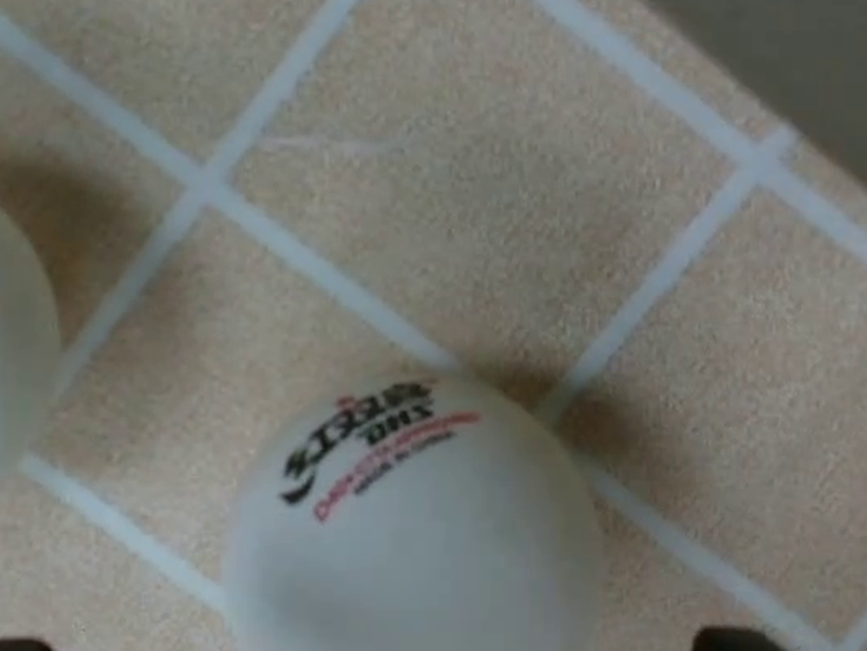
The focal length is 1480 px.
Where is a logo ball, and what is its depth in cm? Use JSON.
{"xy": [414, 570], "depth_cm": 13.7}
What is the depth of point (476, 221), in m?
0.166
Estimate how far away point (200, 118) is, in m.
0.163
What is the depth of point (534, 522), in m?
0.142
